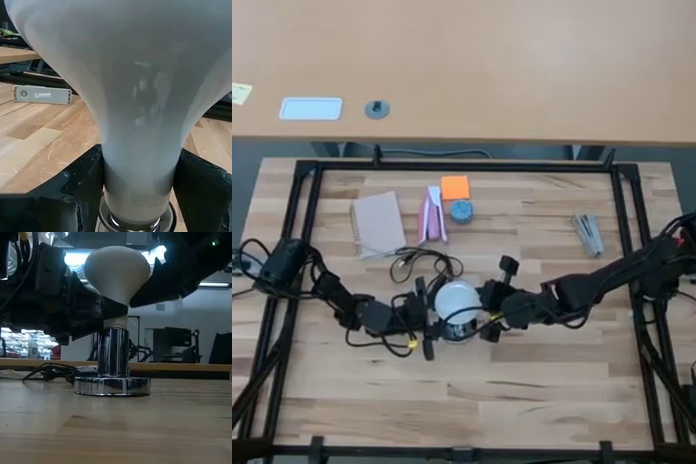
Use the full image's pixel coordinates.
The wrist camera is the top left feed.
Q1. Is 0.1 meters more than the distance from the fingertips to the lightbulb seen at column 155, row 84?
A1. yes

